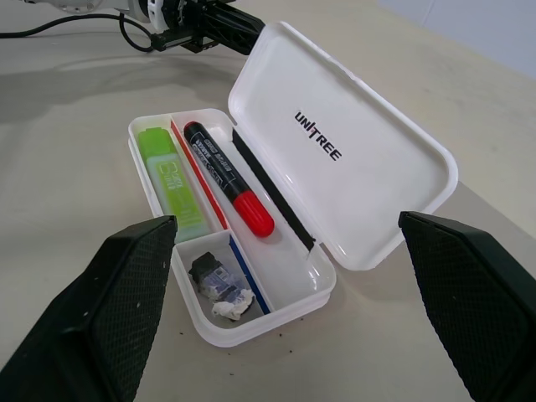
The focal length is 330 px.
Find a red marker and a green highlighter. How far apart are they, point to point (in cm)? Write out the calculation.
Red marker: at (220, 167), depth ≈ 24.9 cm
Green highlighter: at (176, 196), depth ≈ 22.6 cm
Offset in the image plane ≈ 3.5 cm
Depth offset = 24.9 − 22.6 = 2.3 cm
Distance = √(offset in the image plane² + depth offset²) = √(3.5² + 2.3²) = 4.2 cm
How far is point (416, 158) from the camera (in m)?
0.187
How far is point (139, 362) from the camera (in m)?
0.071
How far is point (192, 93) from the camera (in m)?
0.357
